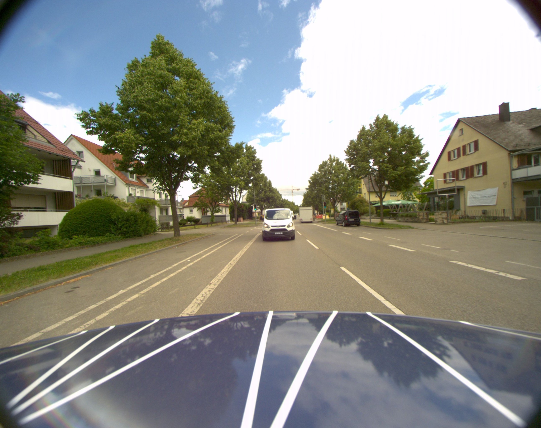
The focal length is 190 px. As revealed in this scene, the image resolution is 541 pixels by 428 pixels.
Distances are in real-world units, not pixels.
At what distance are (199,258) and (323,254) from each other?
514cm

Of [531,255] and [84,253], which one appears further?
[84,253]

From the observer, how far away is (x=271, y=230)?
35.3 ft

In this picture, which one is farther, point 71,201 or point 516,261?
point 71,201

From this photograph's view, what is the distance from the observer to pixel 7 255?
672 centimetres

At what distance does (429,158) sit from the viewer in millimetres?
16322

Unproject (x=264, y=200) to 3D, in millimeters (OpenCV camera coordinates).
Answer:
(-2000, -4764, 57203)

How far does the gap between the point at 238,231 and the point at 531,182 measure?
27530mm

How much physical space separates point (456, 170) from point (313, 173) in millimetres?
19787

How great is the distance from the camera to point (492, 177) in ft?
62.1

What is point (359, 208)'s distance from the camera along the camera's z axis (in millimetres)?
33934

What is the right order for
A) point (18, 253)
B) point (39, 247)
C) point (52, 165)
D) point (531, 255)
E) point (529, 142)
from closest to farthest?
point (531, 255) < point (18, 253) < point (39, 247) < point (52, 165) < point (529, 142)

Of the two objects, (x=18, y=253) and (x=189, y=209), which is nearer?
(x=18, y=253)

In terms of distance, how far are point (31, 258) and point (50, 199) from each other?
42.2 ft

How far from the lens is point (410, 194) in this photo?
38.4m

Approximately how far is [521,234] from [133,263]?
775 inches

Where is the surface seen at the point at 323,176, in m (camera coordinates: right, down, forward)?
(9.11, -6.87, 33.17)

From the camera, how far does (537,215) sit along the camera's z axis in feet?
46.9

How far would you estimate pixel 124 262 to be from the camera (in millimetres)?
7076

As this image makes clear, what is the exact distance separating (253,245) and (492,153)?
2567 centimetres

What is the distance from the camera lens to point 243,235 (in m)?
15.7

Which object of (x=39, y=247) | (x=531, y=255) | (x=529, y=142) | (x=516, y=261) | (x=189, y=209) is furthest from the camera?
(x=189, y=209)

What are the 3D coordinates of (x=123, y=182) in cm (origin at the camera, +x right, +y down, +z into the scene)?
(-2005, -450, 2574)
